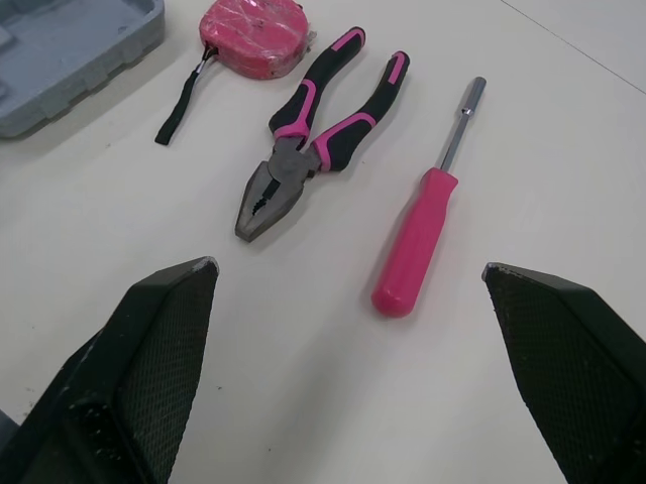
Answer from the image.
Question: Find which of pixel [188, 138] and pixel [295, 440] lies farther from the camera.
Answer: Depth comparison of pixel [188, 138] and pixel [295, 440]: the farther is pixel [188, 138].

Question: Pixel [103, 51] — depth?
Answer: The photo places pixel [103, 51] at a depth of 20.5 centimeters.

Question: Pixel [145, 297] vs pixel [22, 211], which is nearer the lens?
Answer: Pixel [145, 297] and pixel [22, 211] differ in depth, and the closer of them is pixel [145, 297].

